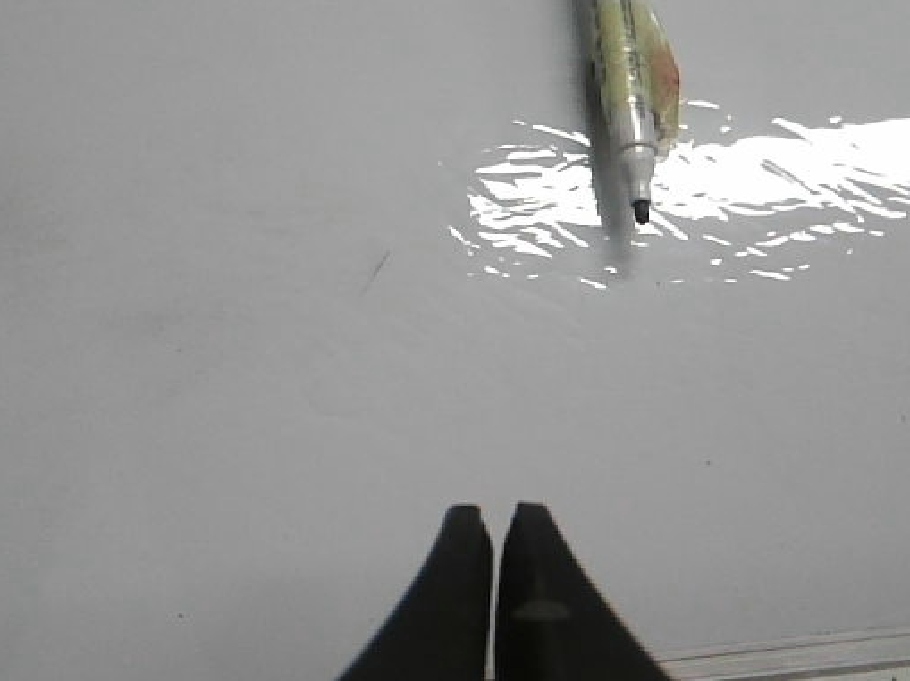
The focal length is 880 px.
Input: How far apart are the jaw tips and the whiteboard near (193, 283)?
Output: 19.7cm
Input: How far forward along the gripper's pointing direction does the uncapped marker near (624, 59) sit relative to the gripper's fingertips?
Output: 20.3cm
Input: aligned with the uncapped marker near (624, 59) within 3cm? (Y/N)
Output: N
